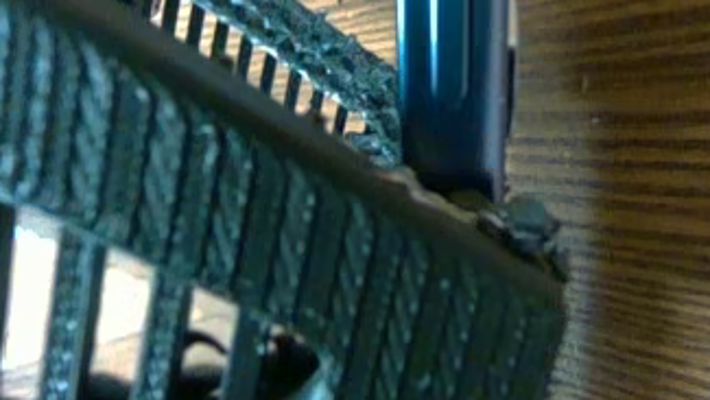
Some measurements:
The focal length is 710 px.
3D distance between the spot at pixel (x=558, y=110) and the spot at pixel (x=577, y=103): 0.005 m
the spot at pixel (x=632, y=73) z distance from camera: 0.111 m
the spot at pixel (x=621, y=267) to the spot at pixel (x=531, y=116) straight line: 0.033 m
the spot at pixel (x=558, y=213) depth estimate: 0.130 m
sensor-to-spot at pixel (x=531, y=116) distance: 0.131 m
